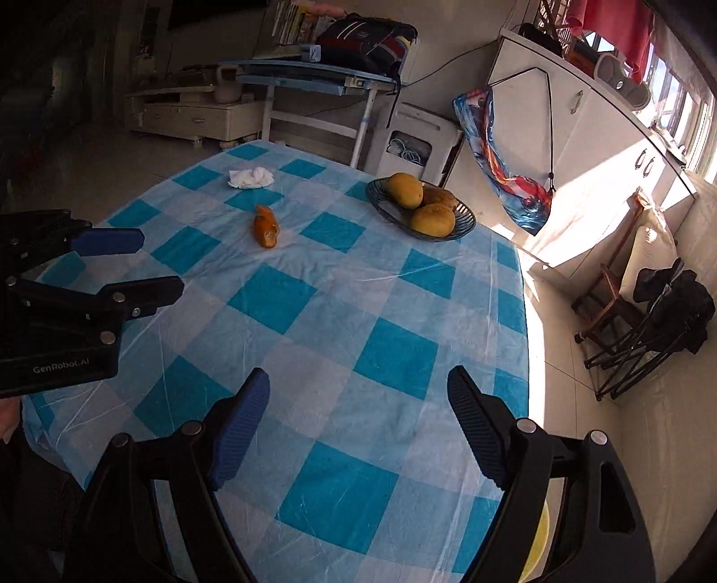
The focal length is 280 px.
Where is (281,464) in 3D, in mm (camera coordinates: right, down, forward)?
(-44, 93, 133)

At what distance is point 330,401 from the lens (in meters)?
0.168

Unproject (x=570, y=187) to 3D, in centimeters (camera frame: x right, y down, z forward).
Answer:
(90.0, -48.4, 84.0)

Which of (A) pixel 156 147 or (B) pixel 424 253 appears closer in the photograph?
(B) pixel 424 253

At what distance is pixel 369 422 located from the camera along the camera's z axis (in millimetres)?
163

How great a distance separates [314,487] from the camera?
0.128 meters

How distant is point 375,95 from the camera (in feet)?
3.320

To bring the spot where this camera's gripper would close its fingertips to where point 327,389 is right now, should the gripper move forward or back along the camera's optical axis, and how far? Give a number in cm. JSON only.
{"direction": "forward", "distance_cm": 4.4}

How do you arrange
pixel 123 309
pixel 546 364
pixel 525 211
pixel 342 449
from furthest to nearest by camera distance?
pixel 525 211 > pixel 546 364 > pixel 342 449 > pixel 123 309

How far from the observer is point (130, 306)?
0.096 m

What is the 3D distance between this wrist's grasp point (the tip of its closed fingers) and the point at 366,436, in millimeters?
55

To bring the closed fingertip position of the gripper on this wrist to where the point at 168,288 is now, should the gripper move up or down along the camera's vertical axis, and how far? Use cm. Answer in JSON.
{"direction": "up", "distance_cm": 4.4}

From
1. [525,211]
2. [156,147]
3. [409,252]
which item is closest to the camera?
[409,252]

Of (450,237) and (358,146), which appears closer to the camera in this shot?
(450,237)

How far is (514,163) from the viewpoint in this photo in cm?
90.0

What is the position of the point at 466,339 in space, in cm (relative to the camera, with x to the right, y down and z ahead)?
(9.4, 3.3, 22.7)

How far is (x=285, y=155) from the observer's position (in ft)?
1.287

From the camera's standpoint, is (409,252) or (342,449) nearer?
(342,449)

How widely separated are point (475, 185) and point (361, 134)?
571 millimetres

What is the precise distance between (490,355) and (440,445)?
9.9 centimetres

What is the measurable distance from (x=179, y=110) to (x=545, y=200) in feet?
6.851

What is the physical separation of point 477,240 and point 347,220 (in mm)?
180

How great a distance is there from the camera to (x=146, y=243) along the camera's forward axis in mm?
215

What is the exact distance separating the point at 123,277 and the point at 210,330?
0.374ft

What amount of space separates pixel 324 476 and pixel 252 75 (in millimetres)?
1397

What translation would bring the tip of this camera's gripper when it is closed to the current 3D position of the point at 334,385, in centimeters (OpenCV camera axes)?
(-1.7, 2.0, 4.7)

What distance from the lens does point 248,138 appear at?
4.455 feet
